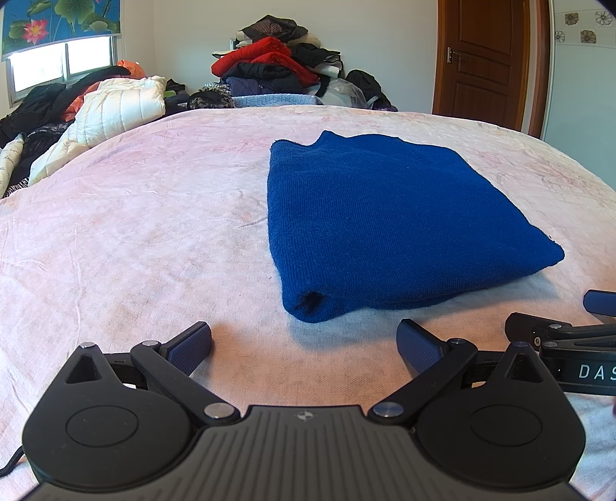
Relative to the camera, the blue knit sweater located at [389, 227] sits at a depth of 176 millimetres.
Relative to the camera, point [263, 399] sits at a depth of 119 millimetres.
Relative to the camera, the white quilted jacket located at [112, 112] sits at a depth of 582 millimetres.
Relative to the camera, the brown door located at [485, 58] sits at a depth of 1586 millimetres.
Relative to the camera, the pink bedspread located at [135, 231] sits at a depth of 224 millimetres.
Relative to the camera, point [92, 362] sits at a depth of 73 millimetres.
